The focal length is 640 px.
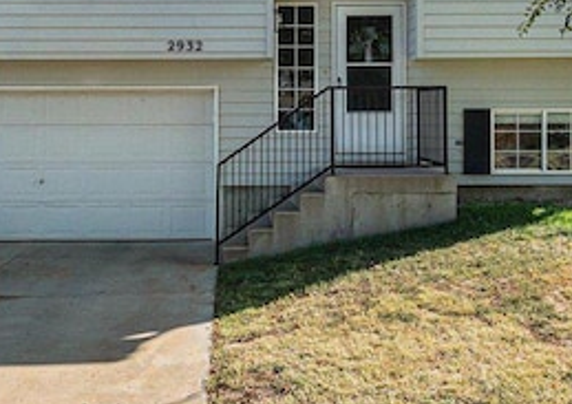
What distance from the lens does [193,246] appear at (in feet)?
28.5

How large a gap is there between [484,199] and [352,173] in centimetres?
223

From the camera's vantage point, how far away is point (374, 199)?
7.64 meters

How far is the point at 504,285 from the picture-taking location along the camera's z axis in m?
5.85

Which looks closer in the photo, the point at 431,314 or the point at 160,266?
the point at 431,314

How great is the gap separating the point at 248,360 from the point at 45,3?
5.82 metres

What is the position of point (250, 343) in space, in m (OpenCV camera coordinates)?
(-0.29, 1.06, 5.01)

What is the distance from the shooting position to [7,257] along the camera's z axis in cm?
785

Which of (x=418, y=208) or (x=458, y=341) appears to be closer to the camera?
(x=458, y=341)

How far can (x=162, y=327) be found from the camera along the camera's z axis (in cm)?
545

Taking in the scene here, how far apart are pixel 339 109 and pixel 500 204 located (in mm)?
2415

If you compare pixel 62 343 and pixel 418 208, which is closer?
pixel 62 343

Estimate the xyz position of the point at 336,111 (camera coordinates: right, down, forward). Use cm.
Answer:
(67, -128, 886)

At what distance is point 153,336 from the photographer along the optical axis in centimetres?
525

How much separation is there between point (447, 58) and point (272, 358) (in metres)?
5.43

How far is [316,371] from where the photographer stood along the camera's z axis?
436cm

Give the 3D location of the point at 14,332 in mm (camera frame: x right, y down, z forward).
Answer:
(-2278, 1074, 5256)

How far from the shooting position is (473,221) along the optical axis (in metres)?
7.70

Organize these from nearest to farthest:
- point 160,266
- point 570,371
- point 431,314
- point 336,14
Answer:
point 570,371, point 431,314, point 160,266, point 336,14

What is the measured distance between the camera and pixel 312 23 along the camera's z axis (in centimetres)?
891

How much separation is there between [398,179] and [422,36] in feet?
7.06

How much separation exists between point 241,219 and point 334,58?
2.61 metres

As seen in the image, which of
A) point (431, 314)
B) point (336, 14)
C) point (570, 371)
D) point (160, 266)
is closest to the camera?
point (570, 371)
